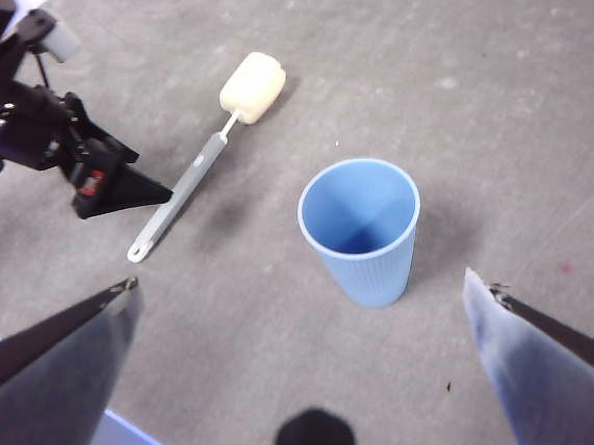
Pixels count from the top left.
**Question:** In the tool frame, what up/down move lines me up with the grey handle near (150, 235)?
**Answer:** down: 12.7 cm

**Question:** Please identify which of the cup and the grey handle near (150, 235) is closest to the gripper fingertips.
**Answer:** cup

